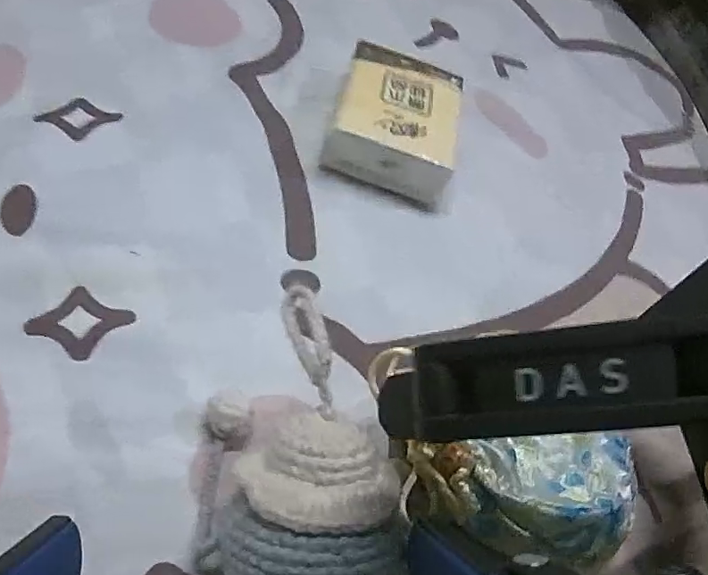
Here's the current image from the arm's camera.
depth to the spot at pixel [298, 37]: 30.8 cm
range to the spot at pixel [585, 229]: 30.4 cm
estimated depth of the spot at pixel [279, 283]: 23.5 cm
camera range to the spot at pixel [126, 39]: 27.3 cm
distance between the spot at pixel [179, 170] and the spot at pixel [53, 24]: 10.6 cm
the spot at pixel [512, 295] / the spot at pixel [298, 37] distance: 15.9 cm
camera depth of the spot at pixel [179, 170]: 24.6 cm
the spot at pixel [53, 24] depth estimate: 26.6 cm
